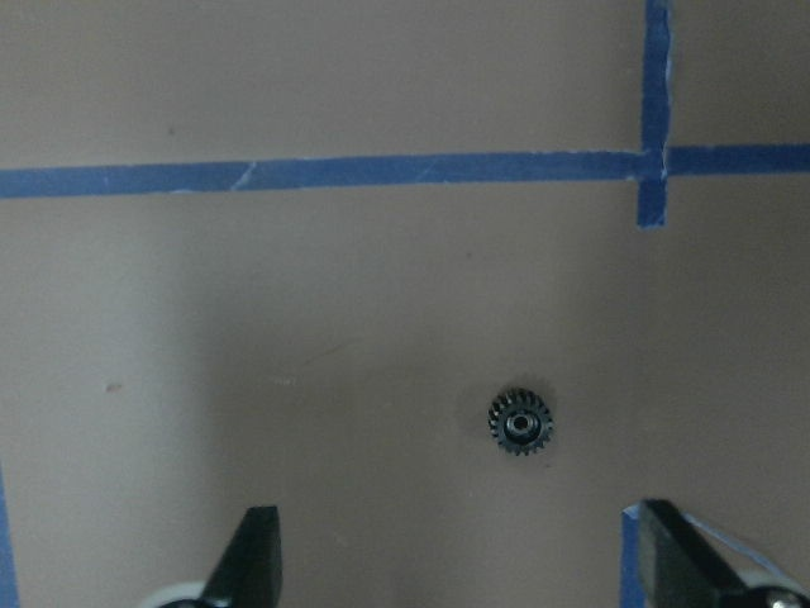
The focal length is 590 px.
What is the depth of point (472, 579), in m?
0.22
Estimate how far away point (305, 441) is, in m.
0.22
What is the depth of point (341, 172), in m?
0.20
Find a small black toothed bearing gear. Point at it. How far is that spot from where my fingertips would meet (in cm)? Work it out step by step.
Where the fingertips would meet: pixel (453, 517), depth: about 16.0 cm
Small black toothed bearing gear: pixel (522, 424), depth: about 21.1 cm
Ahead = object depth - fingertip depth = 21.1 - 16.0 = 5.1 cm
Right of the fingertips: about 2.9 cm
Down from the fingertips: about -1.5 cm
Straight-line distance = sqrt(ahead^2 + right^2 + down^2) = sqrt(5.1^2 + 2.9^2 + (-1.5)^2) = 6.1 cm
